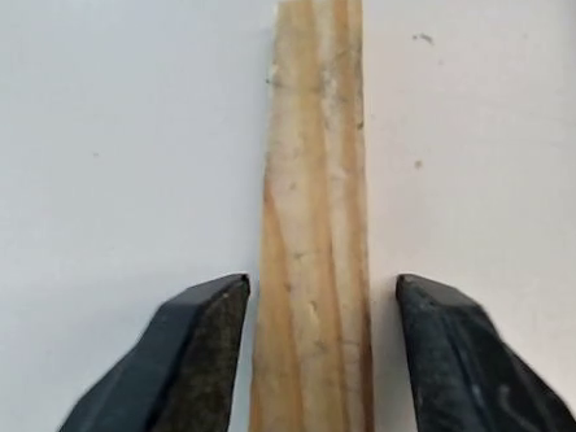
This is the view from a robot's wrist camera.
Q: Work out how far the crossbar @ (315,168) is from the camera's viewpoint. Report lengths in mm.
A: Approximately 102 millimeters.
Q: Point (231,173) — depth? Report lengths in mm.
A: Approximately 110 millimeters.
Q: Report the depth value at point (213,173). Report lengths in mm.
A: Approximately 110 millimeters.
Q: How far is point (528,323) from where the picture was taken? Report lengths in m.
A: Approximately 0.089 meters.
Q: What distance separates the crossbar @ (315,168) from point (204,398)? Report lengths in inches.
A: Approximately 2.4 inches.
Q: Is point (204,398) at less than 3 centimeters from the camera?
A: No.
